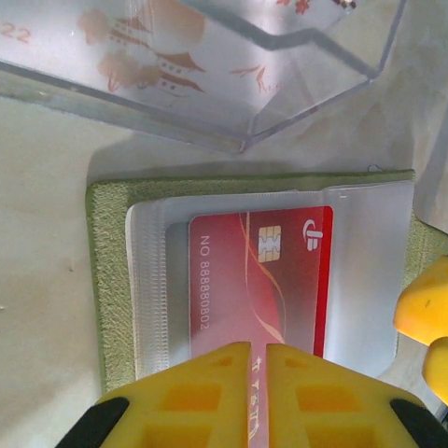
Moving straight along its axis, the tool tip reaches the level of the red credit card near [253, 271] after 23 millimetres.
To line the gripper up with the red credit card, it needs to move 2 millimetres to the left.
